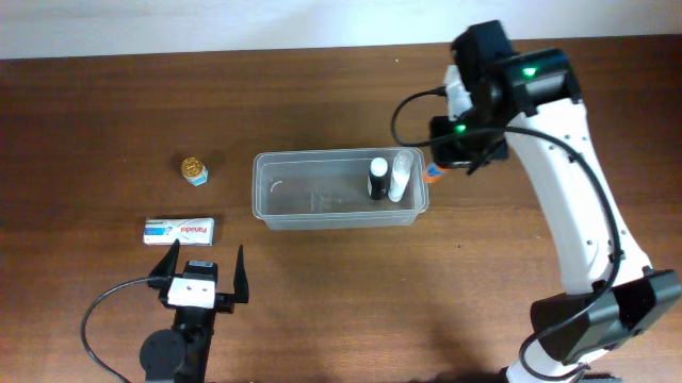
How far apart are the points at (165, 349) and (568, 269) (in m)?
0.468
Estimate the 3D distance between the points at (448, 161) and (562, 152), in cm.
19.5
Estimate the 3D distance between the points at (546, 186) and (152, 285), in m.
0.544
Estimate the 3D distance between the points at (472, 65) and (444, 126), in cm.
10.4
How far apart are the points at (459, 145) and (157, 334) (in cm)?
45.3
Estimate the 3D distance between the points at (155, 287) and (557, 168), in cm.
56.5
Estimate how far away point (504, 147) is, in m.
0.658
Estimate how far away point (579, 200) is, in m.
0.447
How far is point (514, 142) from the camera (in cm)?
50.2
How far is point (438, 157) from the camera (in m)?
0.638
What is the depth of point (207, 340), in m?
0.687
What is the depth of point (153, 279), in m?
0.698
